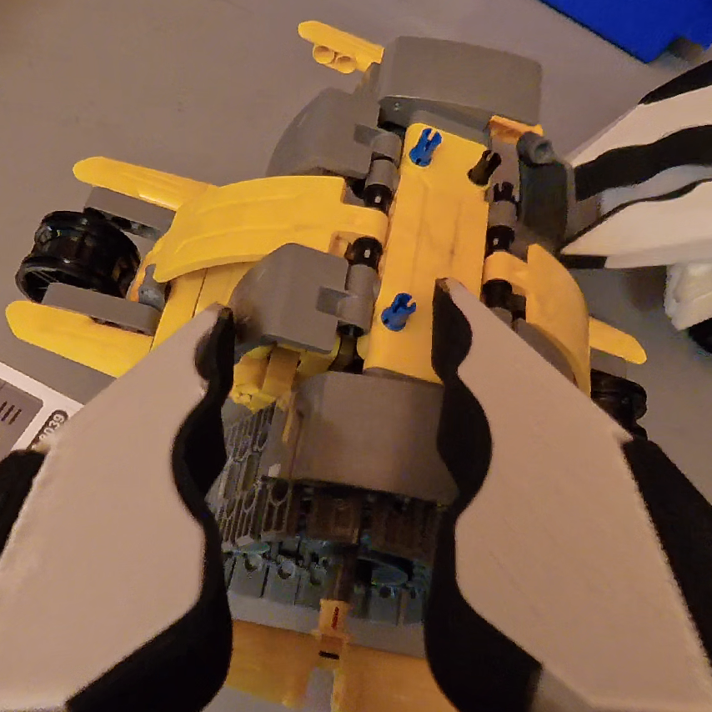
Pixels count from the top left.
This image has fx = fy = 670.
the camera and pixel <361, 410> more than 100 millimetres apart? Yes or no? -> yes
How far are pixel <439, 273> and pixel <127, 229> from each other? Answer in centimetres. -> about 10.7 centimetres
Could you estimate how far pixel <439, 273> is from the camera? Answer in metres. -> about 0.160 metres
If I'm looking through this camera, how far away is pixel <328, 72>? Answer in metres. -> about 0.350 metres
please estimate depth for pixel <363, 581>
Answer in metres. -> about 0.158 metres
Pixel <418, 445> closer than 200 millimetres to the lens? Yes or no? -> yes
